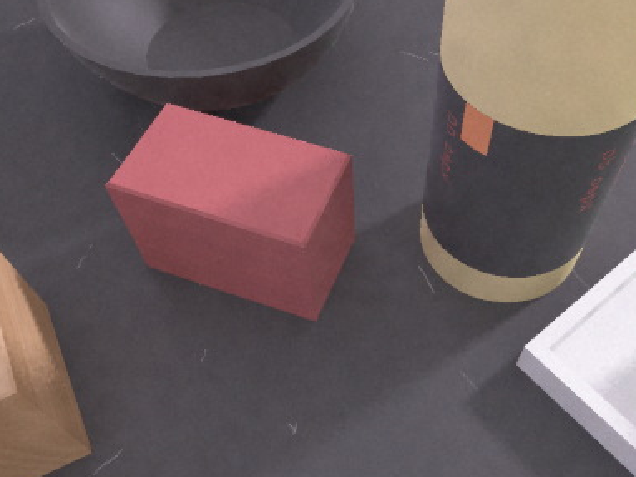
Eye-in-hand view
Input: Taking depth into account, what's the distance between pixel column 457, row 374 and the block at column 238, row 208?
Output: 7.9 cm
Input: What is the distance between the camera and the block at column 238, row 208?
Output: 17.3 cm
Input: the depth at the bottle at column 552, row 63?
Output: 12.8 cm
Input: How far into the scene is pixel column 410, row 201, counting from the camera?
Output: 22.4 cm
Input: What's the range from the camera to pixel column 225, row 386?
Output: 18.9 cm
Input: Taking depth into account, what's the distance between the bottle at column 552, row 63 and pixel column 225, row 386?
Output: 12.3 cm
Input: is pixel column 349, row 386 more distant from the lens than pixel column 618, row 133
(Y/N)
Output: Y
